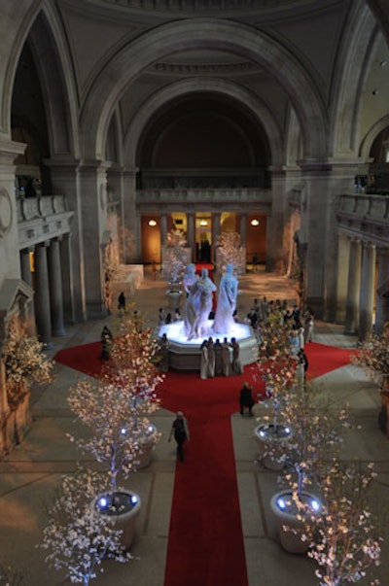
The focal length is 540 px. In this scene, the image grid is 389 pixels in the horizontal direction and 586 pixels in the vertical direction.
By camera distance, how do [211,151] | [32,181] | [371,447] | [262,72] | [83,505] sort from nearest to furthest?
[83,505] → [371,447] → [32,181] → [262,72] → [211,151]

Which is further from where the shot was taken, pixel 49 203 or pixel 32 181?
pixel 32 181

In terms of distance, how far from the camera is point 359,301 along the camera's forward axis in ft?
80.4

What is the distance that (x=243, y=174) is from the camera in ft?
161

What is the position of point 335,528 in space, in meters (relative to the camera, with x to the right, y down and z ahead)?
(2.02, 3.37, 7.67)

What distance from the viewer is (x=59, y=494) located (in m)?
11.7

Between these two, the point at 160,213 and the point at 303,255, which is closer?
the point at 303,255

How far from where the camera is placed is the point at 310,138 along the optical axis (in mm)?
26359

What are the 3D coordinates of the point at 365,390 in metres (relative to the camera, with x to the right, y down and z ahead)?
(5.72, 3.26, 17.97)

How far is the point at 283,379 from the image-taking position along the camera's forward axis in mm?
12922

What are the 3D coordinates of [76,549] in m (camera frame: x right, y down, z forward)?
(-1.86, 4.04, 8.44)

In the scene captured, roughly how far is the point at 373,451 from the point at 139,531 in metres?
6.52

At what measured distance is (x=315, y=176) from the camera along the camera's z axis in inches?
1044

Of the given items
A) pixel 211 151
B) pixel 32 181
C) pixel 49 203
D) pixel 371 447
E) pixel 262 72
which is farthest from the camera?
pixel 211 151

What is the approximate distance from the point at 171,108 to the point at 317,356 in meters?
32.3

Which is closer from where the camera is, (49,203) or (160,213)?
(49,203)

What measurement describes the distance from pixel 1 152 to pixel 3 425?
7.20m

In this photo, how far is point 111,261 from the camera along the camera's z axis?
3241cm

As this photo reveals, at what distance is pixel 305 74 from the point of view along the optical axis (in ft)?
84.5

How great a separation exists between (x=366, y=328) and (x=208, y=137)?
103 feet

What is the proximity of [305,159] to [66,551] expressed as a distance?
897 inches

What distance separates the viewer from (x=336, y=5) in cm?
2347

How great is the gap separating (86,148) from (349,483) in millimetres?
20728
